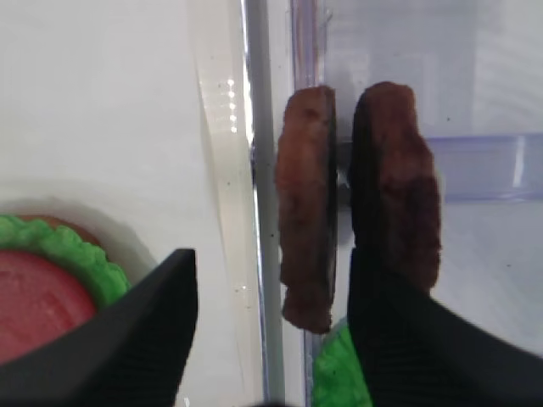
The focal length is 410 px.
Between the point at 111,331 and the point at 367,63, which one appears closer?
the point at 111,331

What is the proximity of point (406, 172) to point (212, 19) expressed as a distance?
12.6 cm

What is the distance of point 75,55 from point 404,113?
6.23 inches

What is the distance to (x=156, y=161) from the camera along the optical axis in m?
0.213

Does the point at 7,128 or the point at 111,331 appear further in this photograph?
the point at 7,128

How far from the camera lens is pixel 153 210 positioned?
22.0cm

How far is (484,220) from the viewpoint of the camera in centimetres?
21.5

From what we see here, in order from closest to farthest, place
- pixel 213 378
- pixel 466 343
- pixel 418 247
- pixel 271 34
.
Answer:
1. pixel 466 343
2. pixel 418 247
3. pixel 271 34
4. pixel 213 378

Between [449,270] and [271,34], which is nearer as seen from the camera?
[271,34]

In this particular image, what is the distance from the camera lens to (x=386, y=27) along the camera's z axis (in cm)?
19.3

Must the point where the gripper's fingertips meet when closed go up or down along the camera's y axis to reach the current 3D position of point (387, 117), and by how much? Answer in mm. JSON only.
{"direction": "up", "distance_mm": 48}

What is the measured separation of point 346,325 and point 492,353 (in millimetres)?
164

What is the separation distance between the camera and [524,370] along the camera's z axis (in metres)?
0.061

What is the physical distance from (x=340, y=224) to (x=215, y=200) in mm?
68

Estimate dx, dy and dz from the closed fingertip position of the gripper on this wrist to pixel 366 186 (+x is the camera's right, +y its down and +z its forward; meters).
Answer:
(0.033, -0.027, 0.023)

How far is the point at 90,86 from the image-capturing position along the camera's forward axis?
0.204 m

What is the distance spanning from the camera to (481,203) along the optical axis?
0.697 ft

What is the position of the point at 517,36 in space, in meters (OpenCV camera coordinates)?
(0.112, -0.071, 0.191)

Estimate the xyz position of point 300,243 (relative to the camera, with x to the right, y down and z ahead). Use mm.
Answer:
(8, 16, 126)

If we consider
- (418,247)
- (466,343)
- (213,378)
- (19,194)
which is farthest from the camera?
(213,378)

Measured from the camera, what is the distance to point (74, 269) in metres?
0.206

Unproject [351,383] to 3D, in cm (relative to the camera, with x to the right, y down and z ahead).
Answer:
(4.2, 10.4, 22.3)

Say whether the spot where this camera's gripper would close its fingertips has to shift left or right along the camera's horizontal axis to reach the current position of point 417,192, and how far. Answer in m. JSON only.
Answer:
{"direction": "right", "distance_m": 0.041}

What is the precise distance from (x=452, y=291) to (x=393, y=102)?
0.136 metres

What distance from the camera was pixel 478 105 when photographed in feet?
0.656

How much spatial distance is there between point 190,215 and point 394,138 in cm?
12.8

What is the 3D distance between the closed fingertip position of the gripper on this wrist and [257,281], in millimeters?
109
